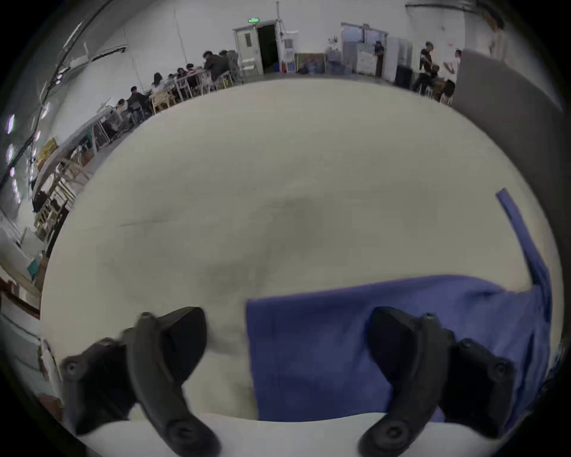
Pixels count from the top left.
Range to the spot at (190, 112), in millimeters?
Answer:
Around 484 mm
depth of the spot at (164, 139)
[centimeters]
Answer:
Around 36.3 cm
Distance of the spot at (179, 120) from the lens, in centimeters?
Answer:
Around 45.0 cm
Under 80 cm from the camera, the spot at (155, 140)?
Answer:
Yes
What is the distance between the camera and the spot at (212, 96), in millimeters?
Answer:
Around 604 mm
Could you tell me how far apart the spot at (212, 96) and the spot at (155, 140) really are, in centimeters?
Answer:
Around 42.5 cm
